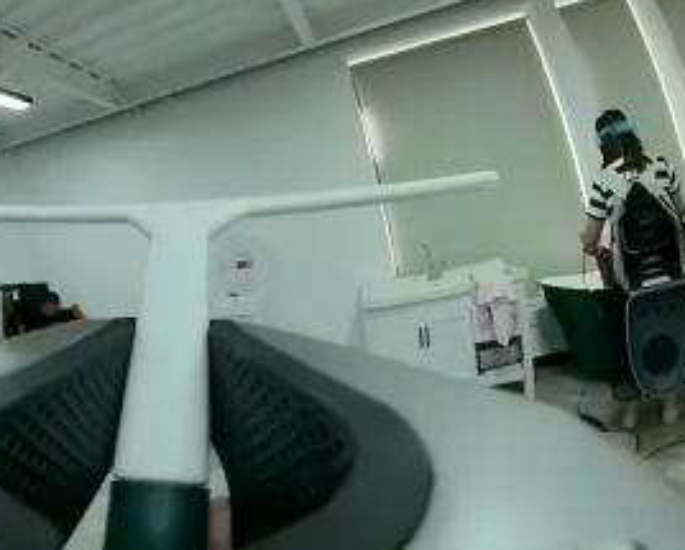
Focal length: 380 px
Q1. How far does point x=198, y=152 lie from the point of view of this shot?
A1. 2.91 metres

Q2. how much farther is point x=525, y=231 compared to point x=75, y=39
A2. 1.11 metres

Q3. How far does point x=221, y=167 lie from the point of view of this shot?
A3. 2.91 metres

